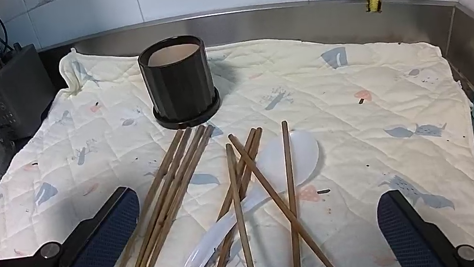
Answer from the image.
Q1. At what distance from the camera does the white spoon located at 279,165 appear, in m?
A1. 0.340 m

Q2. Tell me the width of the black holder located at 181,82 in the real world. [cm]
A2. 10.0 cm

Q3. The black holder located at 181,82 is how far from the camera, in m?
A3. 0.389 m

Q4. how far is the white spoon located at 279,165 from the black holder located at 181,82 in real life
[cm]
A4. 17.6 cm

